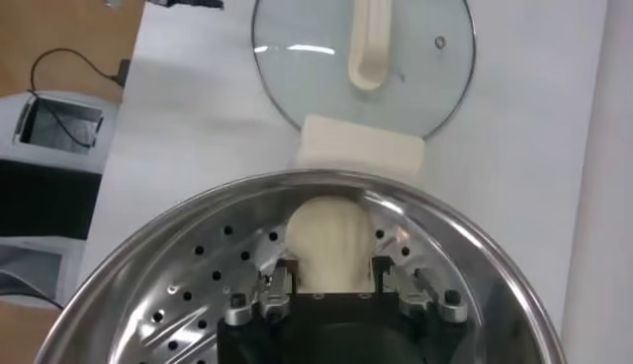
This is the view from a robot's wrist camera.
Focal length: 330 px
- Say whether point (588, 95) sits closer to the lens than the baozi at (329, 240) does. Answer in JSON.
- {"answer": false}
